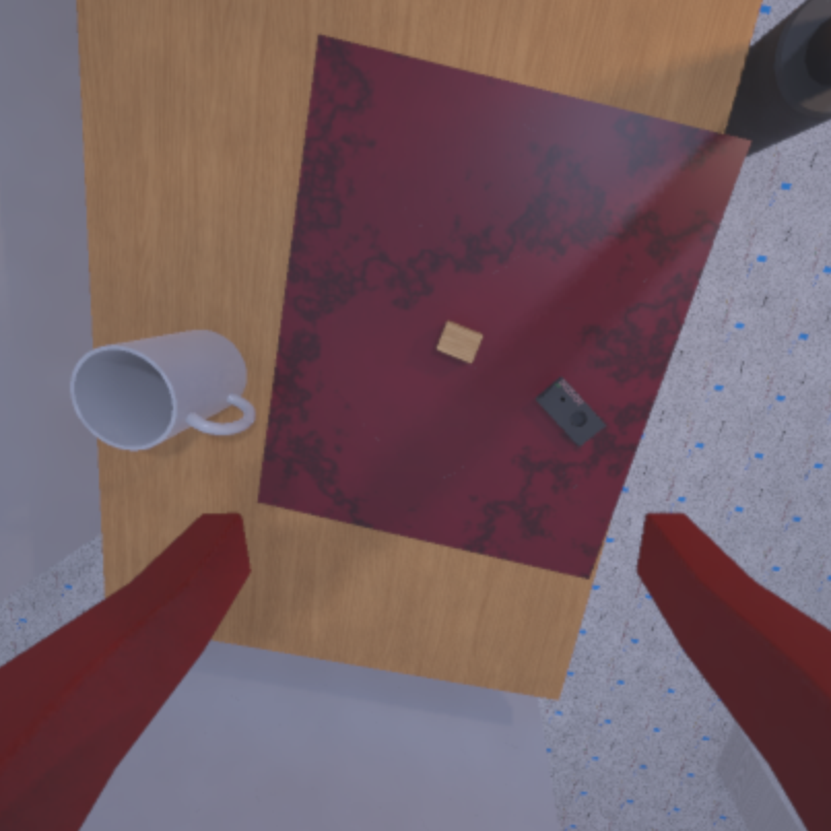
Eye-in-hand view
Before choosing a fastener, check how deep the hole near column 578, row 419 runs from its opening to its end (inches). 0.3 inches.
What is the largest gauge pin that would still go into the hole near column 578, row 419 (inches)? 0.7 inches.
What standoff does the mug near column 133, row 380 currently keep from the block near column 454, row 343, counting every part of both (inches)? 7.1 inches.
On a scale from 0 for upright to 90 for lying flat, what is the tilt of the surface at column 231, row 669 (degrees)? 0 degrees.
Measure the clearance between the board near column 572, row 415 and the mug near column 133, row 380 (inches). 10.5 inches.
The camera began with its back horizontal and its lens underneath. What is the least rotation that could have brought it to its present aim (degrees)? 18 degrees.
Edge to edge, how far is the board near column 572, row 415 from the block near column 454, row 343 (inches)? 2.9 inches.
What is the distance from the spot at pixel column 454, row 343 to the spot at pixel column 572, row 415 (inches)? 5.4 inches.
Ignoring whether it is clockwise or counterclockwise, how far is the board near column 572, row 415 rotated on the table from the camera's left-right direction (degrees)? 45 degrees.
